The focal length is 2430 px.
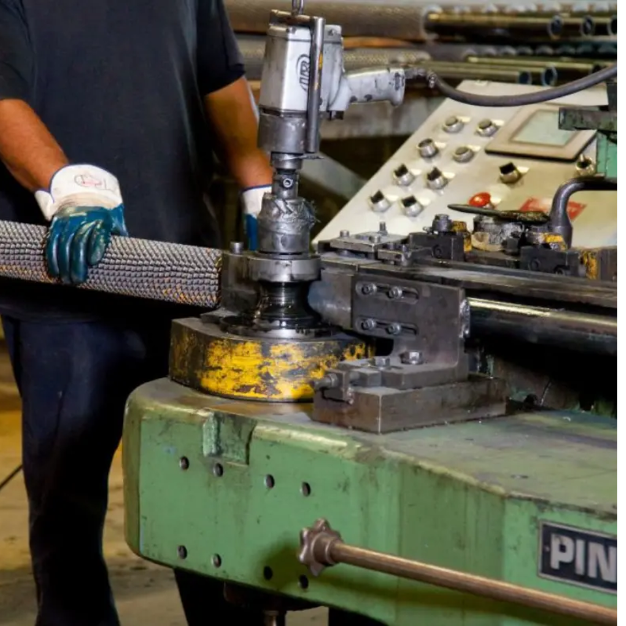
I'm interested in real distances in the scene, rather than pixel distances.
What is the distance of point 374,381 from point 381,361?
0.05 metres

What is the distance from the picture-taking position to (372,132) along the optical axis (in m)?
6.18

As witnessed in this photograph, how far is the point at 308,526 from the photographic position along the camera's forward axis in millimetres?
2324

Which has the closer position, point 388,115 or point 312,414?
point 312,414

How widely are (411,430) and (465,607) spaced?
292 mm

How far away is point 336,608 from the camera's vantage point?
2374mm

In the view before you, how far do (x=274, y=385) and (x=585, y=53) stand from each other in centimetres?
390

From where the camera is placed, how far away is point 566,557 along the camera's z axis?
6.77ft

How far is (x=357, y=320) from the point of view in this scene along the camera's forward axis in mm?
2596

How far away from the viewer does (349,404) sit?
239 cm

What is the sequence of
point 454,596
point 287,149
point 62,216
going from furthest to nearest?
point 62,216 > point 287,149 > point 454,596

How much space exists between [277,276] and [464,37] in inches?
164

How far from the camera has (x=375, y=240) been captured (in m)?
2.79

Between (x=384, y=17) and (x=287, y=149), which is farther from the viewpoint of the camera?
(x=384, y=17)

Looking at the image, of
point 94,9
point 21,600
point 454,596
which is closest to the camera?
point 454,596

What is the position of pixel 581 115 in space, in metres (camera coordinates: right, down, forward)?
(0.35, -0.26, 3.18)

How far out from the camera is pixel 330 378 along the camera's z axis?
2.41m

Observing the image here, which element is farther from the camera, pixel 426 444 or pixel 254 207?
pixel 254 207

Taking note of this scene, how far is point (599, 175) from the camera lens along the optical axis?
11.2 ft

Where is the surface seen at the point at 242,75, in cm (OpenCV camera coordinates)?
(-12, -41, 418)

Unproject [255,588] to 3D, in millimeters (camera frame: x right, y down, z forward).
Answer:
(-57, 274, 2423)

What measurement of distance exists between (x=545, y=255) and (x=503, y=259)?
0.24 feet

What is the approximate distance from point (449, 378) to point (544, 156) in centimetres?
250
